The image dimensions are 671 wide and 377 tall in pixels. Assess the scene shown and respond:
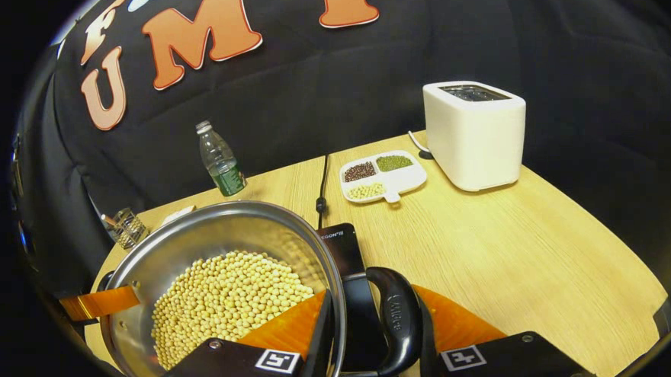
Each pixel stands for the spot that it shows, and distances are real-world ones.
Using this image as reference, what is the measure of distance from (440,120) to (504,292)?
0.956 feet

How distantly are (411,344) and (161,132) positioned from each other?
827 millimetres

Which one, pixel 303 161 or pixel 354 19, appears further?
pixel 303 161

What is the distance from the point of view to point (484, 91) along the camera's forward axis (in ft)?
1.01

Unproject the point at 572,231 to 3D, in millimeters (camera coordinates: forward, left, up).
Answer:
(192, -295, -66)

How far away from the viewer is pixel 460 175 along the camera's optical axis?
319 millimetres

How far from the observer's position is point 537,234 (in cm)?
22.0

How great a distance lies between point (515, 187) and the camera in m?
0.30

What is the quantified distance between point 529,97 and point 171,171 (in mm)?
1206

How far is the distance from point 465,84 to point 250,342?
0.48 metres

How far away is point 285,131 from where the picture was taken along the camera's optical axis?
2.155 feet

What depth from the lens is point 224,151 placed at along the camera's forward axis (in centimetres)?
43.1

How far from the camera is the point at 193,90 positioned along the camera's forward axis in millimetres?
547

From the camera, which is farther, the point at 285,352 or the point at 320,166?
the point at 320,166

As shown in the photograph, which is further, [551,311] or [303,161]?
[303,161]

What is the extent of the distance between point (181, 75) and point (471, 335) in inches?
31.24

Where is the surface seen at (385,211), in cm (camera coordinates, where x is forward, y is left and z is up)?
(37.0, -7.7, -4.0)

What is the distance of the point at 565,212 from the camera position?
0.724 ft

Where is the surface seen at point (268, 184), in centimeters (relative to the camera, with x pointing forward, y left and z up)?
(59.4, 16.7, 1.0)

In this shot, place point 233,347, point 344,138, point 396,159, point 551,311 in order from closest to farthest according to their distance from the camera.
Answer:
point 233,347 < point 551,311 < point 396,159 < point 344,138

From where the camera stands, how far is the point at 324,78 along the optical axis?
582 millimetres

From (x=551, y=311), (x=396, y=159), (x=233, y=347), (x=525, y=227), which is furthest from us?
(x=396, y=159)

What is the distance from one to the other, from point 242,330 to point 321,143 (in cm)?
59.5
